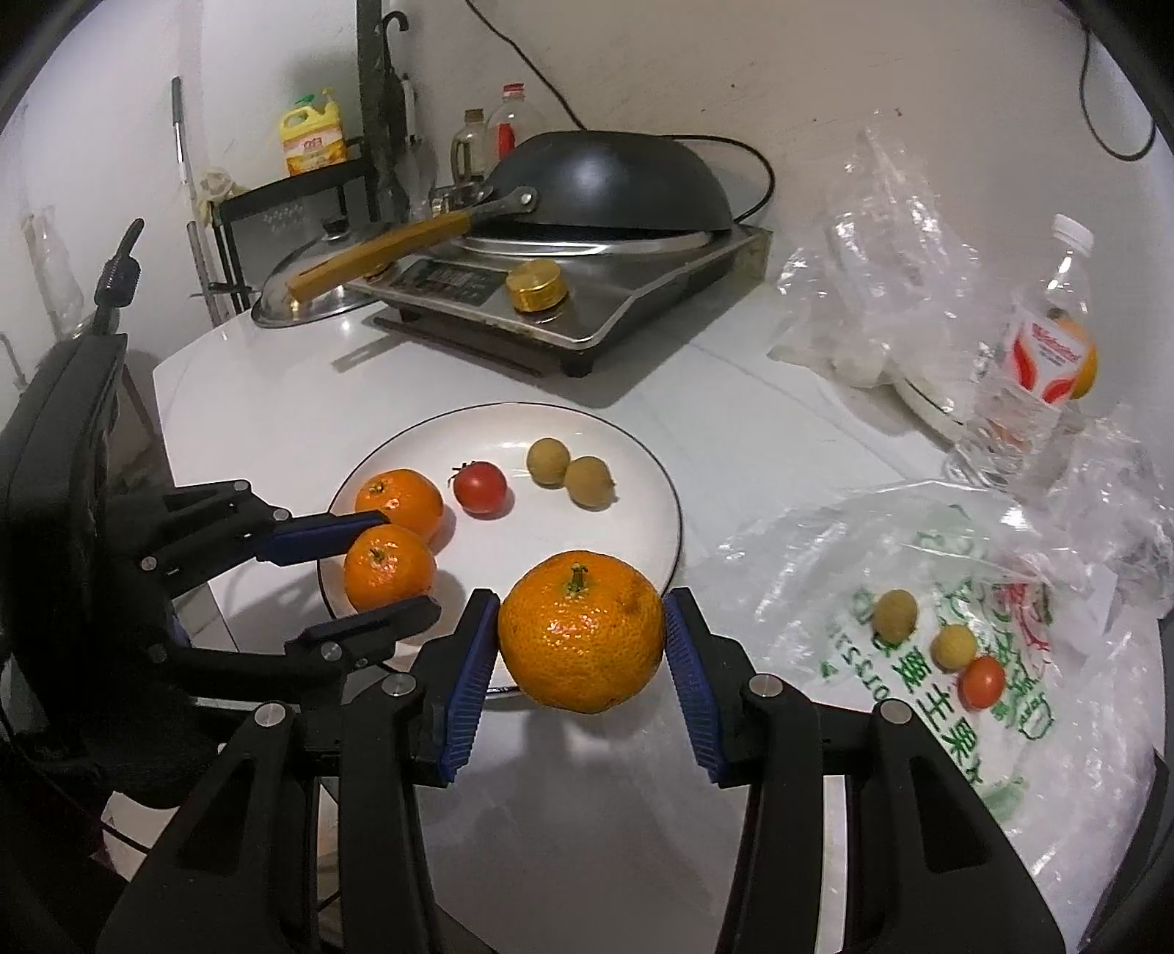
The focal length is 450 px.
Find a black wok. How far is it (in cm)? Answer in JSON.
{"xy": [608, 189], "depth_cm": 36.3}
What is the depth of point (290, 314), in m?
0.506
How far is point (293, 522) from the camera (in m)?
0.155
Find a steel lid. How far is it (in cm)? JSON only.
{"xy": [279, 306], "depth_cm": 51.4}
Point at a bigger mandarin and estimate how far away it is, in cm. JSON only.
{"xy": [578, 631], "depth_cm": 9.9}
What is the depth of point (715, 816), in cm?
13.3
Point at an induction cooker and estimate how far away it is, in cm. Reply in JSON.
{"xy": [588, 301], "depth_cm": 29.0}
